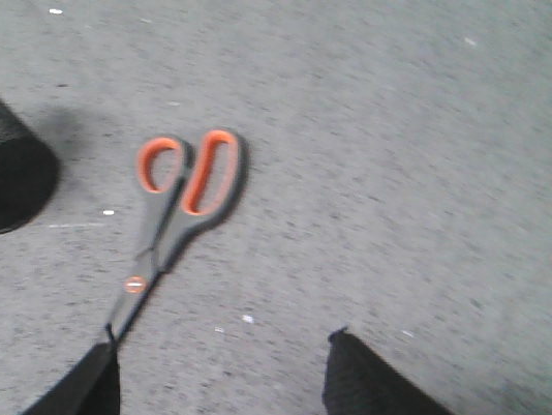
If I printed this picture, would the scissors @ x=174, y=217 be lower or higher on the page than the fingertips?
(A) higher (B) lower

A

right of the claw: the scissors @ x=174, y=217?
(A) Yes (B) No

B

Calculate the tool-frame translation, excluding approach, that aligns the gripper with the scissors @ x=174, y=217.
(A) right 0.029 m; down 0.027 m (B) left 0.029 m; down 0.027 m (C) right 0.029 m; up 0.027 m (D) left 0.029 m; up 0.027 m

B

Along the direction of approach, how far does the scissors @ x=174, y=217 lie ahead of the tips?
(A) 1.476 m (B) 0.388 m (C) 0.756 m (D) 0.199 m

D

